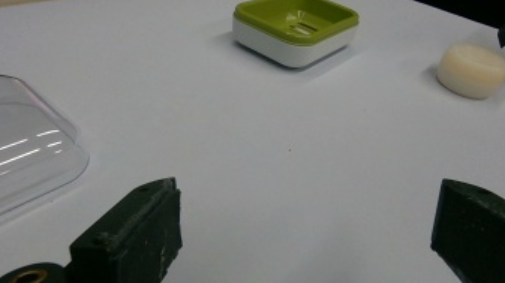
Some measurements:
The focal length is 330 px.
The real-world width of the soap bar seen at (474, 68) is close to 6 cm.
